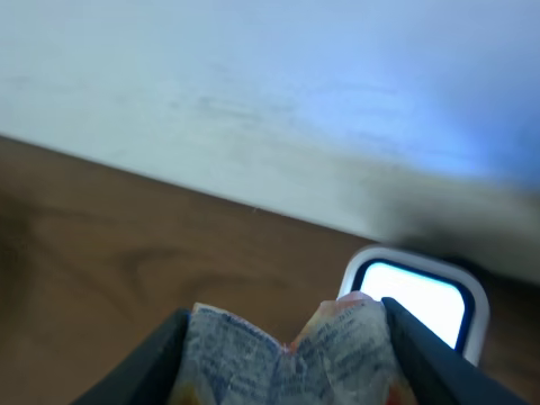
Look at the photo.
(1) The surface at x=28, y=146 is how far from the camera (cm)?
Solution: 54.2 cm
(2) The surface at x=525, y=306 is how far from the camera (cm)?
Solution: 27.6 cm
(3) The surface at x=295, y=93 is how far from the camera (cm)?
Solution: 19.7 cm
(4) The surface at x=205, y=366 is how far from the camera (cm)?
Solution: 7.3 cm
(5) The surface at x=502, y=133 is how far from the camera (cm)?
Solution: 16.2 cm
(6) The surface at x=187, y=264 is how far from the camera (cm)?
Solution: 36.9 cm
